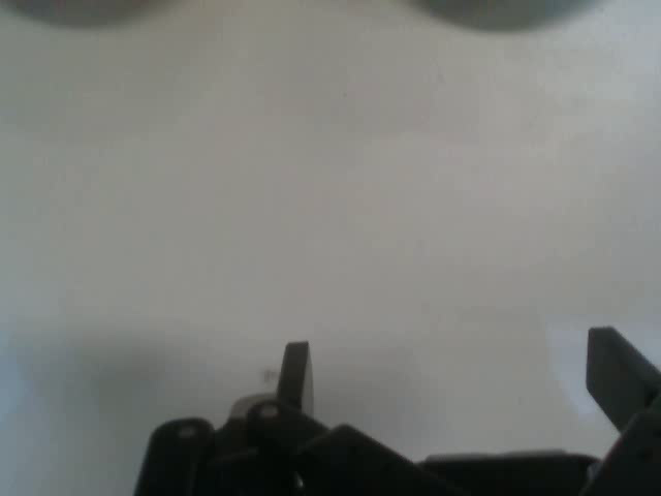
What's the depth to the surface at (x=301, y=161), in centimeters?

29.5 cm.

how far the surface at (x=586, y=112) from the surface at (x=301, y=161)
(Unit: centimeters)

13.5 cm.

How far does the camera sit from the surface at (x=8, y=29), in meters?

0.291 m.

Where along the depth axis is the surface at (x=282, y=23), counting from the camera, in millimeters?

292 mm.

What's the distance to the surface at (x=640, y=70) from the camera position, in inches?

11.5 in.

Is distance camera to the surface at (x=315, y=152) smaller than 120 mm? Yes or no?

No.

